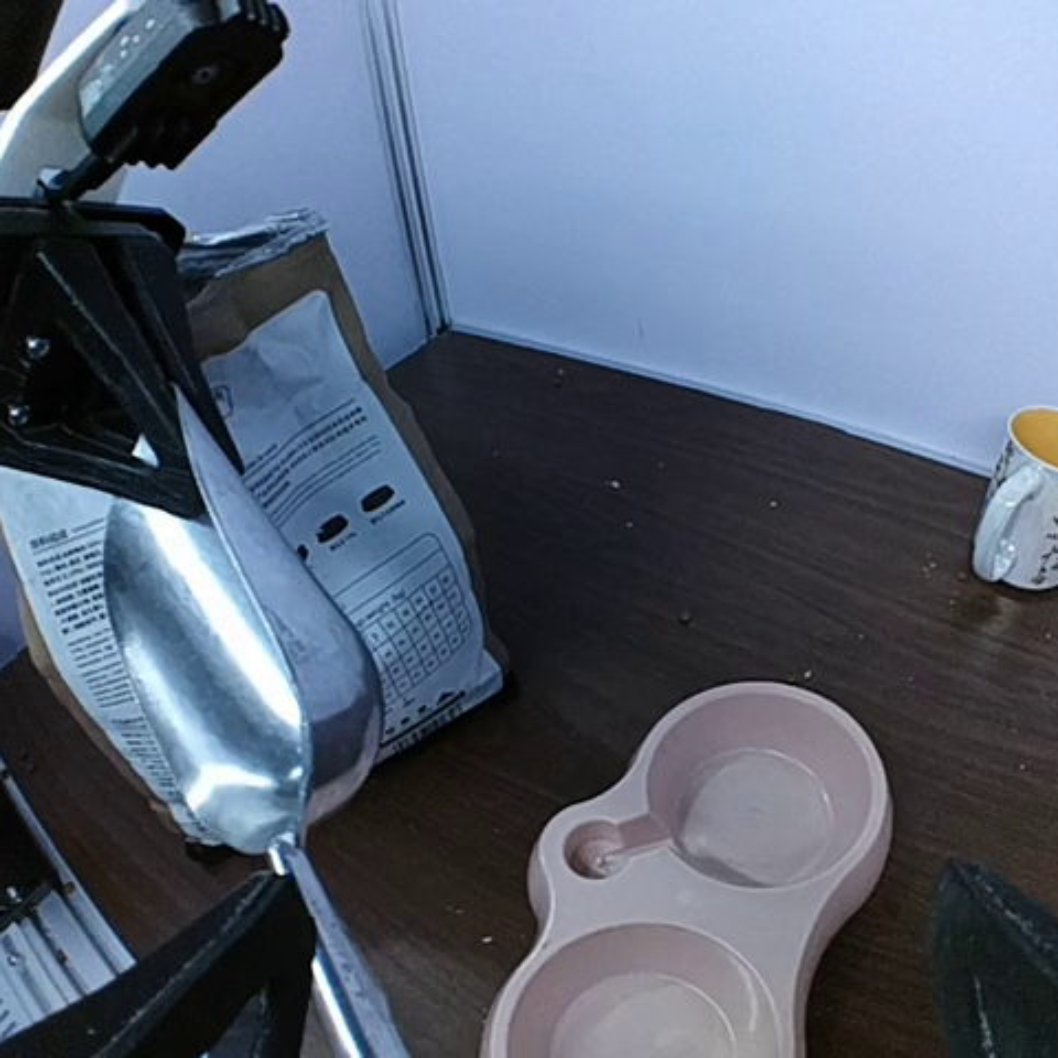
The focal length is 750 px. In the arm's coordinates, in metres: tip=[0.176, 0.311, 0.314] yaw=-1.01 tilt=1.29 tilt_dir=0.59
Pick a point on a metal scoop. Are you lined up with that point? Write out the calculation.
Metal scoop: pixel (256, 684)
Where the gripper would land if lowered straight down: below the picture
Offset right in the picture ≈ -0.075 m
Offset up in the picture ≈ 0.051 m
Picture right, in the arm's axes = (cos(yaw), sin(yaw)) = (cos(-1.01), sin(-1.01)) = (0.532, -0.847)
Picture up, in the arm's axes = (-sin(yaw), cos(yaw)) = (0.847, 0.532)
Move = offset right × picture right + offset up × picture up = -0.075 × (0.532, -0.847) + 0.051 × (0.847, 0.532) = (0.003, 0.091) m
Goal = tip + move = (0.176, 0.311) + (0.003, 0.091) = (0.179, 0.402) m
Distance to move = √(0.003² + 0.091²) = 0.091 m
Lined up (within 0.02 m)? 0.091 ≥ 0.02, so no
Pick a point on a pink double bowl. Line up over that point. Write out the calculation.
Pink double bowl: pixel (693, 891)
Where the gripper would land if lowered straight down: below the picture
Offset right in the picture ≈ 0.014 m
Offset up in the picture ≈ 0.106 m
Picture right, in the arm's axes = (cos(yaw), sin(yaw)) = (cos(-1.01), sin(-1.01)) = (0.532, -0.847)
Picture up, in the arm's axes = (-sin(yaw), cos(yaw)) = (0.847, 0.532)
Move = offset right × picture right + offset up × picture up = 0.014 × (0.532, -0.847) + 0.106 × (0.847, 0.532) = (0.097, 0.045) m
Goal = tip + move = (0.176, 0.311) + (0.097, 0.045) = (0.273, 0.356) m
Distance to move = √(0.097² + 0.045²) = 0.107 m
Lined up before the move (within 0.02 m)? 0.107 ≥ 0.02, so no
